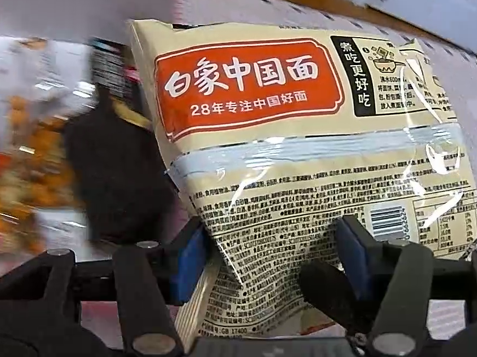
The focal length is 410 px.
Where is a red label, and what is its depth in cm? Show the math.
Position in the image: (225, 85)
Opposite edges: (157, 98), (334, 68)
Size in pixels = sqrt((334 - 157)**2 + (98 - 68)**2) = 180 px
True size ~ 7.4 cm
Depth = focal length * true size / size in pixels = 410 * 7.4 / 180 = 16.9 cm
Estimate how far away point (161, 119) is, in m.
0.15
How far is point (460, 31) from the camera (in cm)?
170.4
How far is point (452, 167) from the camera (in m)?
0.17
